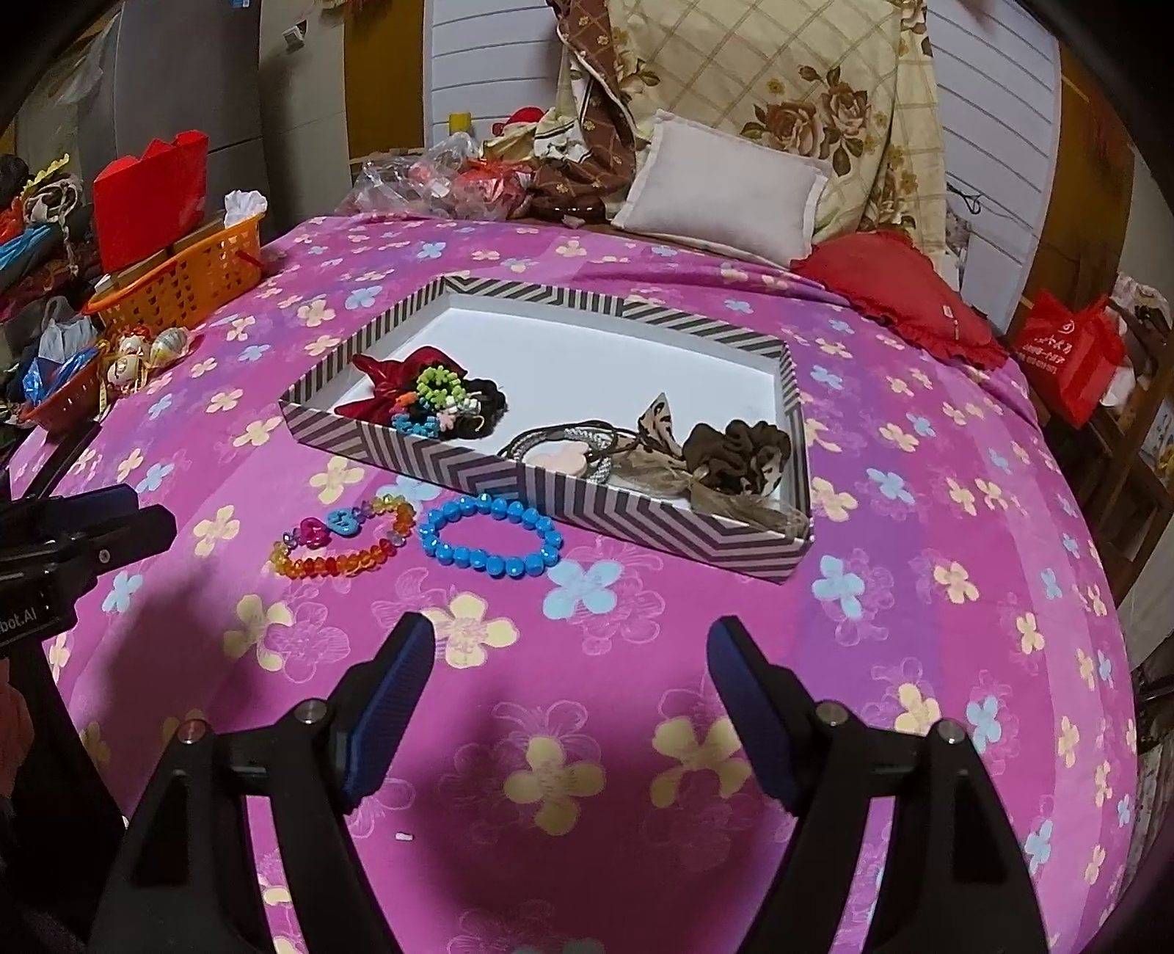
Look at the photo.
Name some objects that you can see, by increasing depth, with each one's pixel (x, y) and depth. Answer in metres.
1. orange beaded bracelet: [351, 563]; 0.208 m
2. blue beaded bracelet: [536, 563]; 0.212 m
3. brown scrunchie: [745, 459]; 0.224 m
4. green beaded hair tie: [439, 386]; 0.281 m
5. dark red hair bow: [391, 379]; 0.288 m
6. red pillow: [889, 280]; 0.516 m
7. white pillow: [697, 185]; 0.726 m
8. red bag: [483, 190]; 0.784 m

